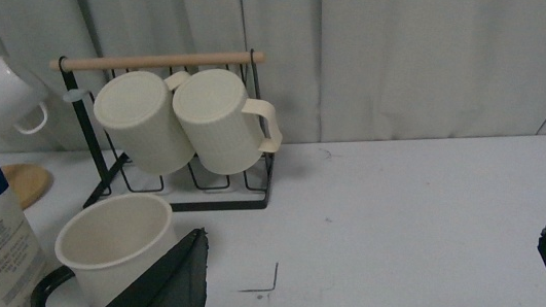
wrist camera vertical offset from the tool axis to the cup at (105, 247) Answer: 0.216 m down
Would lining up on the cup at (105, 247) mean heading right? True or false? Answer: False
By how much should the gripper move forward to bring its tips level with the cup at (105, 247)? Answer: 0.209 m
